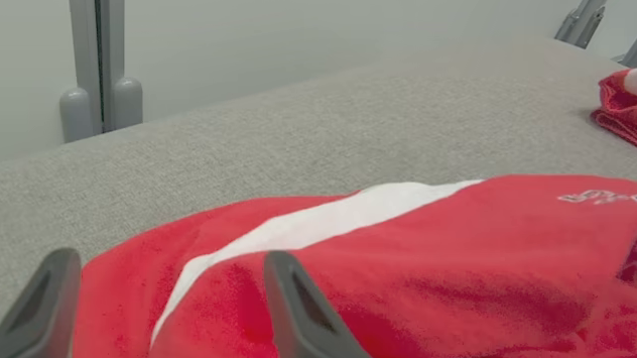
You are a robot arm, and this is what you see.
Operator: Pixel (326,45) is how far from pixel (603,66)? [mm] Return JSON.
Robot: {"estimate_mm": 366}
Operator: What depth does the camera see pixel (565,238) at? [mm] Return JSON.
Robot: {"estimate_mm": 180}
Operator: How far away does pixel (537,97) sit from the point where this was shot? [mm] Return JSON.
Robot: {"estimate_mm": 471}
